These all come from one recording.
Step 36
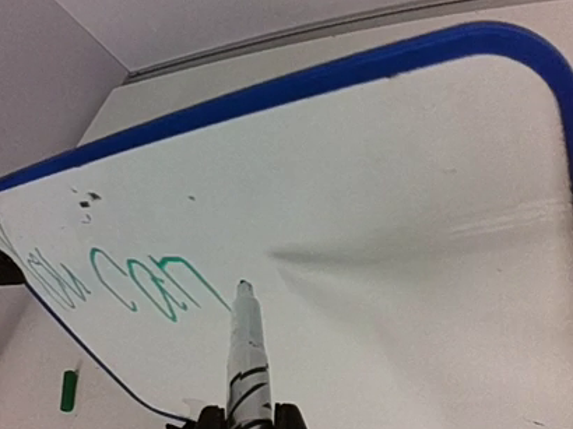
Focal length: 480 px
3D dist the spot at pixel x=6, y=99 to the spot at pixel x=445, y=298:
29.8 in.
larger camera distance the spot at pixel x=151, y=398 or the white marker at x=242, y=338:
The spot at pixel x=151, y=398.
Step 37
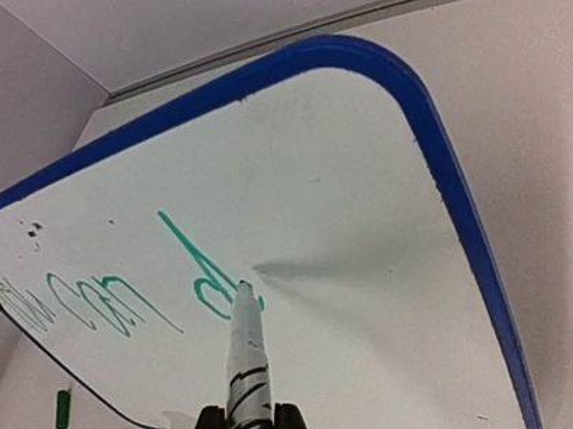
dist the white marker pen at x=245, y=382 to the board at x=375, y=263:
1.9 in.
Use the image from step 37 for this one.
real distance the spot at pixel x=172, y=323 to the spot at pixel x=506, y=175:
8.8 in.
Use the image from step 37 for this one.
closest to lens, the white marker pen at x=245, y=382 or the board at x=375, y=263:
The white marker pen.
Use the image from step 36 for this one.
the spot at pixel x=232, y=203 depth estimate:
5.6 in.
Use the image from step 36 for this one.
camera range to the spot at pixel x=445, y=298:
5.3 in.
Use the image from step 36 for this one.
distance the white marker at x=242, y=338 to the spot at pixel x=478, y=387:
3.8 in.
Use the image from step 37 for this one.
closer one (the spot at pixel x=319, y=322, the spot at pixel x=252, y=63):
The spot at pixel x=252, y=63.
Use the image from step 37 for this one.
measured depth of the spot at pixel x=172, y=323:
7.5 in.
